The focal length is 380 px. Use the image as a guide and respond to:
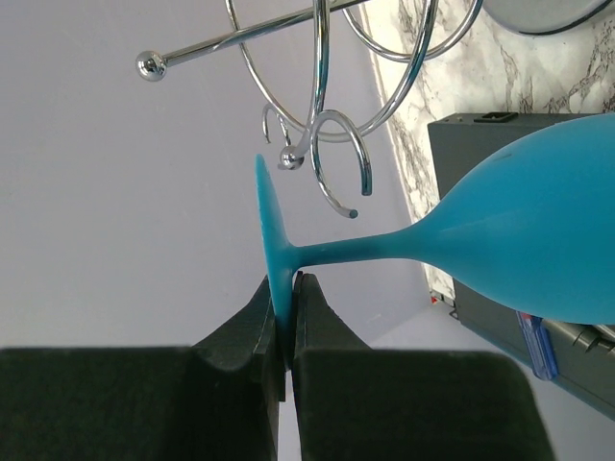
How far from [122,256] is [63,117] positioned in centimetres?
17.0

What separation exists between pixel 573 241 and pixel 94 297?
1.630 feet

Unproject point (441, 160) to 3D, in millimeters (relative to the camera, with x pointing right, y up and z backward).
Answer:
(146, 83, -420)

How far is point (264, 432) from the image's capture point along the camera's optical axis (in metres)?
0.069

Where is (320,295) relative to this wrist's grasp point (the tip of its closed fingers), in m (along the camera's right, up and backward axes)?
(0.010, 0.000, 0.034)

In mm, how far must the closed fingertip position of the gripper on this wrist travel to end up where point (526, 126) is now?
273

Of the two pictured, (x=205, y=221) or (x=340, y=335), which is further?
(x=205, y=221)

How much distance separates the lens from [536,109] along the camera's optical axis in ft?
1.124

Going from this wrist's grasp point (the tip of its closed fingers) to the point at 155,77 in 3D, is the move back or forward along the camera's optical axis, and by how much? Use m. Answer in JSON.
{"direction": "forward", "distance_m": 0.033}

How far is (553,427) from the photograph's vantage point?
422 mm

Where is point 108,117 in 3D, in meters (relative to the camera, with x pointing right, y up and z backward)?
(-0.231, 0.134, -0.425)

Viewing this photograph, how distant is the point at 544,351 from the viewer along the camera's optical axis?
0.390 meters

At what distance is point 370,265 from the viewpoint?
2.049ft

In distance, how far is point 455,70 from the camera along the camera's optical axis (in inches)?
15.94

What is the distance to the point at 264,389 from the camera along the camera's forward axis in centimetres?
6.7

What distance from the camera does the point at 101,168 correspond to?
0.434 m

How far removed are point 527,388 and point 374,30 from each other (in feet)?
1.792

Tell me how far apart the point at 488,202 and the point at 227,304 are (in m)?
0.463

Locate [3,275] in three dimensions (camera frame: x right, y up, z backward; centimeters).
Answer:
(-34.4, -4.5, -41.6)

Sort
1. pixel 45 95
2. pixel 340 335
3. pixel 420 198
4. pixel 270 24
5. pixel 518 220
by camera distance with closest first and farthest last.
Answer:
pixel 340 335 < pixel 518 220 < pixel 270 24 < pixel 45 95 < pixel 420 198

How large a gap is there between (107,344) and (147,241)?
14.3 centimetres

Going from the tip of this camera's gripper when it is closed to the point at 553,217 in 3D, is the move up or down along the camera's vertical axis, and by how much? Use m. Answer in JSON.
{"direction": "up", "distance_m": 0.024}

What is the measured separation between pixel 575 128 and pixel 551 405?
0.453 metres

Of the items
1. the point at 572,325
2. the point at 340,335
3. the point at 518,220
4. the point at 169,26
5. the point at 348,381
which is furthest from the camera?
the point at 169,26

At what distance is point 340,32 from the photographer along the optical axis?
1.678 ft

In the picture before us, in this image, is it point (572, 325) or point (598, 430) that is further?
point (598, 430)

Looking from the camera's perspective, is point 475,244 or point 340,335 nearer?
point 340,335
